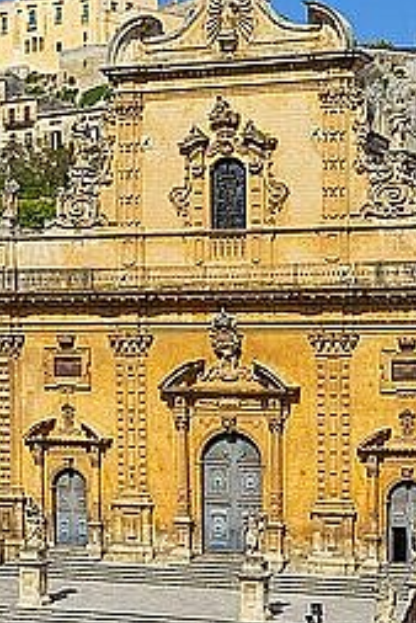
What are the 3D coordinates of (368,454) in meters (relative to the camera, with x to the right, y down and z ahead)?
(3.69, 3.28, 39.54)

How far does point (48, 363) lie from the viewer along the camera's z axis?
141 ft

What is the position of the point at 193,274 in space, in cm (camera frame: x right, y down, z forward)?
(-36, -89, 4133)

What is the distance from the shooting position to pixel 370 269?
39422 mm

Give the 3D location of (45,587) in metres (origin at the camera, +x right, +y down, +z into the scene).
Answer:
(-3.51, 5.95, 37.77)

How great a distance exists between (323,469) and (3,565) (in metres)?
8.45

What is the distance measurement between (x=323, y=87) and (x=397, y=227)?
3.76 metres

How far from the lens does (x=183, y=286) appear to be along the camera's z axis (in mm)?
41174

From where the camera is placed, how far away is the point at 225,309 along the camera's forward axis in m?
40.9

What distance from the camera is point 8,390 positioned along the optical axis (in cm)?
4319

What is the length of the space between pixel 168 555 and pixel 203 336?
17.4 ft

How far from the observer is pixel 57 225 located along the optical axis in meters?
43.2

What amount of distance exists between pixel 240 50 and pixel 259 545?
11.6m

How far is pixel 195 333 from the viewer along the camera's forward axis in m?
41.4

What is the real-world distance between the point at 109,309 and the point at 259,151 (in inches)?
215

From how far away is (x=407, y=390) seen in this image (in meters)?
39.4

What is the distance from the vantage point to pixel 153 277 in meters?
41.6

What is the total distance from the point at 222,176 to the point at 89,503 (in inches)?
341
